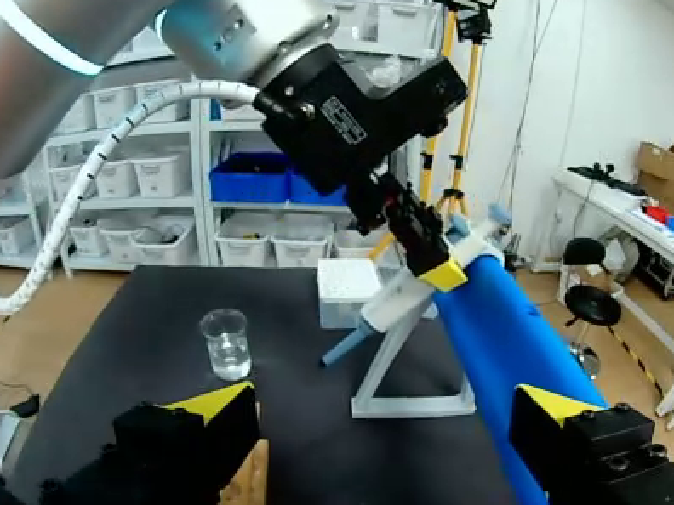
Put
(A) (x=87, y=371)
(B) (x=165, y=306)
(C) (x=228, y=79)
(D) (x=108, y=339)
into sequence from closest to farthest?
(C) (x=228, y=79), (A) (x=87, y=371), (D) (x=108, y=339), (B) (x=165, y=306)

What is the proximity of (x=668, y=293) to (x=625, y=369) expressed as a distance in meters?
1.318

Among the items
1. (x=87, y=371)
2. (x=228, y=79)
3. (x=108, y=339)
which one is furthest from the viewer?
(x=108, y=339)

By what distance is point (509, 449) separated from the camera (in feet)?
0.502

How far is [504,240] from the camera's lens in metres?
2.559

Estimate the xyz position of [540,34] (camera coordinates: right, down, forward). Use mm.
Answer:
(1372, -1580, 1900)

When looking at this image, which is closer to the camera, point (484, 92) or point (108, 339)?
point (108, 339)

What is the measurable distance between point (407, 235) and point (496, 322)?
8.1 centimetres

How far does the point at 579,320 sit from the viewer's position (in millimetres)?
1853

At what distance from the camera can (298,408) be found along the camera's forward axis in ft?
1.439

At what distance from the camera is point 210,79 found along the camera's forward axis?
7.32 inches

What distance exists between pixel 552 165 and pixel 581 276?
0.969 m

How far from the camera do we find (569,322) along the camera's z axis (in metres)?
1.441

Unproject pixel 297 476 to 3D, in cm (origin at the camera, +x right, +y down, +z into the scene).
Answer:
(-5.3, 25.0, 34.5)

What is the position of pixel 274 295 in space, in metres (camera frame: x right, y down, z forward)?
(-0.120, 0.081, 0.682)

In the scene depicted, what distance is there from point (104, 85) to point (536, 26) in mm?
3039

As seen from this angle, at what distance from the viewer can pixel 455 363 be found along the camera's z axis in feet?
1.689

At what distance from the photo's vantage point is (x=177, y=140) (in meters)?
2.147

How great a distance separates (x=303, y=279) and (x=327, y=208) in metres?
1.208

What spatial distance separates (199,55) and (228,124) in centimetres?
166.1

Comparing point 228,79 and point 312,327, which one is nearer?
point 228,79

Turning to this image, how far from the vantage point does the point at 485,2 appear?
127.7 centimetres

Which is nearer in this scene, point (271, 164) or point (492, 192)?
point (271, 164)
